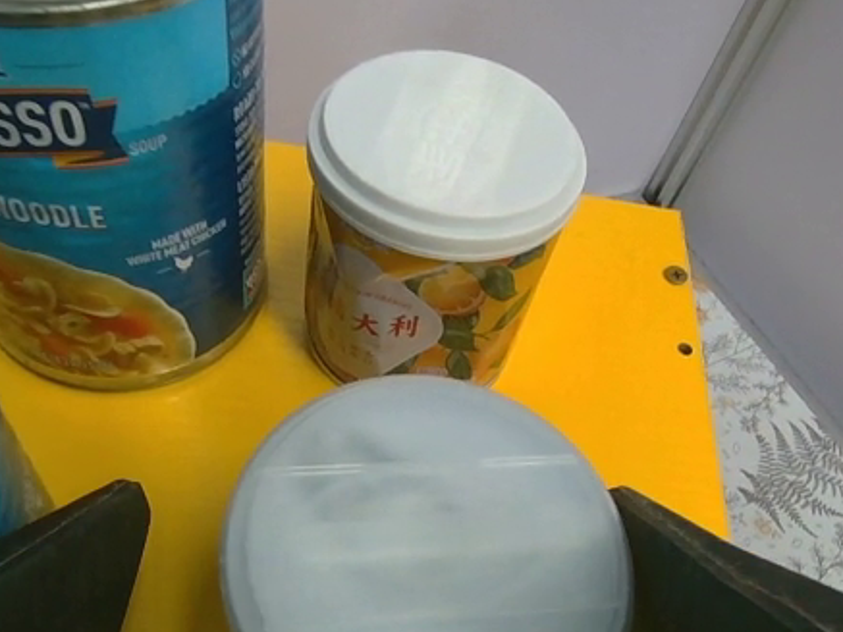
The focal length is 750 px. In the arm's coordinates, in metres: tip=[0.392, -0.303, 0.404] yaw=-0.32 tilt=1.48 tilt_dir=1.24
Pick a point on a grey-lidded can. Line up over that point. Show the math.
Grey-lidded can: at (70, 79)
Where the gripper would land: (361, 501)
Error right in the picture ≈ -0.059 m
Error up in the picture ≈ 0.053 m
Picture right, in the arm's axes = (cos(yaw), sin(yaw)) = (cos(-0.32), sin(-0.32)) = (0.949, -0.315)
Picture up, in the arm's axes = (-sin(yaw), cos(yaw)) = (0.315, 0.949)
Move = error right × picture right + error up × picture up = -0.059 × (0.949, -0.315) + 0.053 × (0.315, 0.949) = (-0.039, 0.069) m
Target = tip + move = (0.392, -0.303) + (-0.039, 0.069) = (0.353, -0.234) m
Length of the move = √((-0.039)² + 0.069²) = 0.079 m
Lined up already (within 0.02 m)? 0.079 ≥ 0.02, so no
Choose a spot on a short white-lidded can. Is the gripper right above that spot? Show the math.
Short white-lidded can: at (429, 584)
Where the gripper would land: (361, 501)
Error right in the picture ≈ 0.008 m
Error up in the picture ≈ -0.026 m
Picture right, in the arm's axes = (cos(yaw), sin(yaw)) = (cos(-0.32), sin(-0.32)) = (0.949, -0.315)
Picture up, in the arm's axes = (-sin(yaw), cos(yaw)) = (0.315, 0.949)
Move = error right × picture right + error up × picture up = 0.008 × (0.949, -0.315) + (-0.026) × (0.315, 0.949) = (-0.001, -0.027) m
Target = tip + move = (0.392, -0.303) + (-0.001, -0.027) = (0.391, -0.330) m
Length of the move = √((-0.001)² + (-0.027)²) = 0.027 m
Lined up (within 0.02 m)? 0.027 ≥ 0.02, so no
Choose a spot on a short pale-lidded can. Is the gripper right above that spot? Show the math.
Short pale-lidded can: at (446, 160)
Where the gripper would land: (361, 501)
Error right in the picture ≈ 0.014 m
Error up in the picture ≈ 0.071 m
Picture right, in the arm's axes = (cos(yaw), sin(yaw)) = (cos(-0.32), sin(-0.32)) = (0.949, -0.315)
Picture up, in the arm's axes = (-sin(yaw), cos(yaw)) = (0.315, 0.949)
Move = error right × picture right + error up × picture up = 0.014 × (0.949, -0.315) + 0.071 × (0.315, 0.949) = (0.036, 0.063) m
Target = tip + move = (0.392, -0.303) + (0.036, 0.063) = (0.428, -0.240) m
Length of the move = √(0.036² + 0.063²) = 0.073 m
Lined up (within 0.02 m)? 0.073 ≥ 0.02, so no
